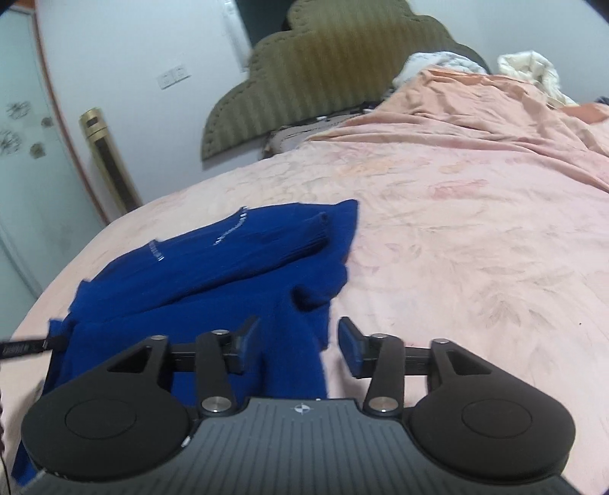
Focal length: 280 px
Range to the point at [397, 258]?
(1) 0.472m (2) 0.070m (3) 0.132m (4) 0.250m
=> 4
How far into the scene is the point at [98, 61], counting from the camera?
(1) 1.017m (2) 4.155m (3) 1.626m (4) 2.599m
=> 1
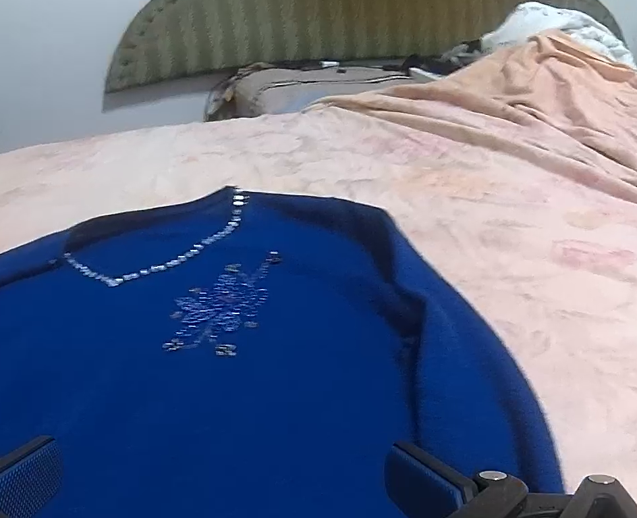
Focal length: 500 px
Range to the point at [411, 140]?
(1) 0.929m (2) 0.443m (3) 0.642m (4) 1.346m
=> 3
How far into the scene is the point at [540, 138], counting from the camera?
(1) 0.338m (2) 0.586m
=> 2
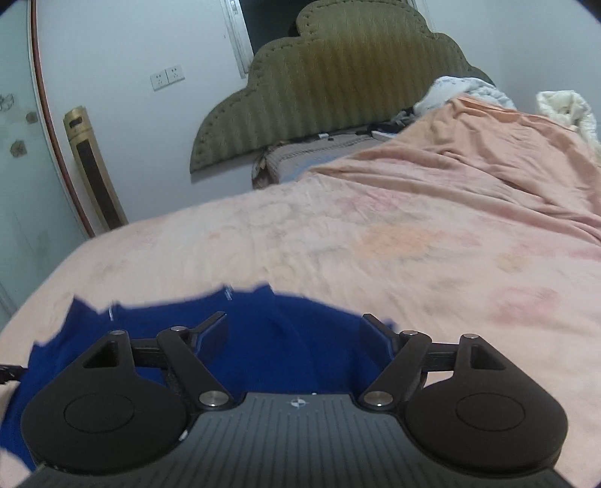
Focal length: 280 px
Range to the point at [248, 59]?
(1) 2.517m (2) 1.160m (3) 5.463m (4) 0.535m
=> 2
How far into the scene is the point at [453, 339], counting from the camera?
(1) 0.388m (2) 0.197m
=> 2
